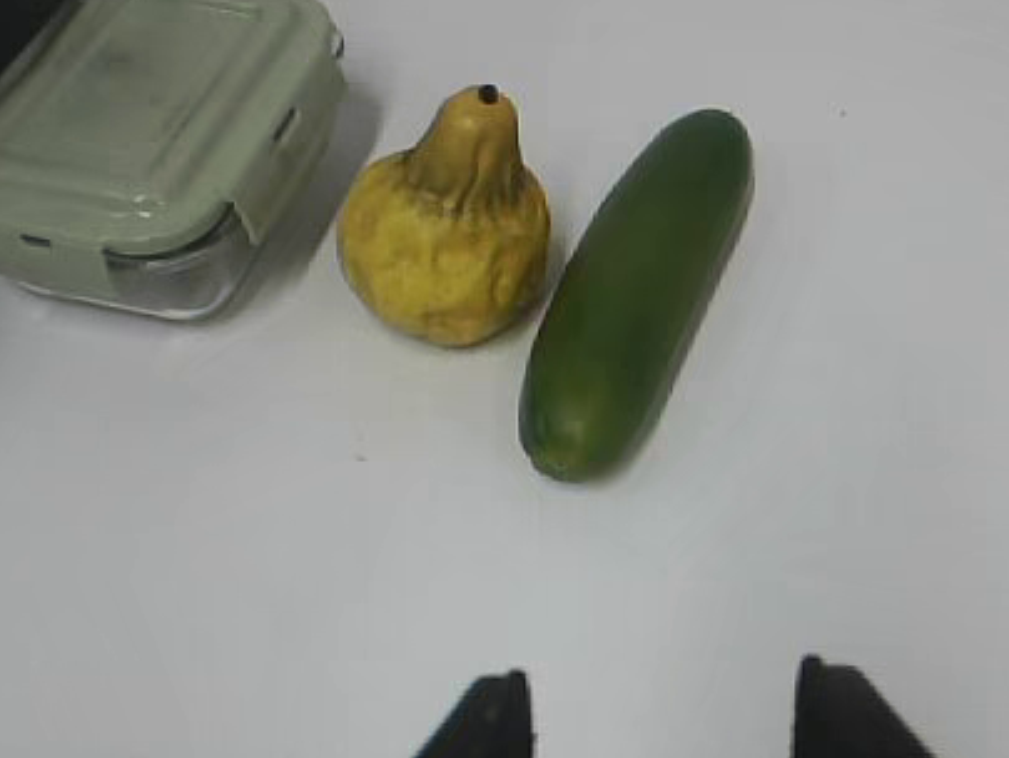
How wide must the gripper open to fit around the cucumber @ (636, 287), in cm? 5.2 centimeters
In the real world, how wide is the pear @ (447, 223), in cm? 7.1 centimeters
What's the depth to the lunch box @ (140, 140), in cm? 40.3 centimeters
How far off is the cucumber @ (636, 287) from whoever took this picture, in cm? 40.6 centimeters
